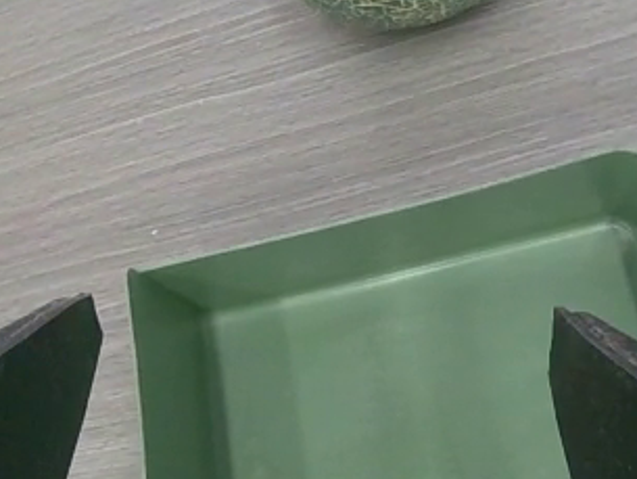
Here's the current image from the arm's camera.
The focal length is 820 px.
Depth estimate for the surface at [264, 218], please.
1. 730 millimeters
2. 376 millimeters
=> 2
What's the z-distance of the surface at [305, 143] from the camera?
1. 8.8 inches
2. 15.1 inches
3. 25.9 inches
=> 2
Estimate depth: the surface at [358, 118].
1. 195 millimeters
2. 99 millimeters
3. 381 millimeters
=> 3
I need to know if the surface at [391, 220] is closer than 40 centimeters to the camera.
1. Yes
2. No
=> 1
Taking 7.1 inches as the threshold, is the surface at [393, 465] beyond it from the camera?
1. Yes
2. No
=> 1
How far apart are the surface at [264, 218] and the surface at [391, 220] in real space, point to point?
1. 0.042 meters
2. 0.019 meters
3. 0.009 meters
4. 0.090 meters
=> 4
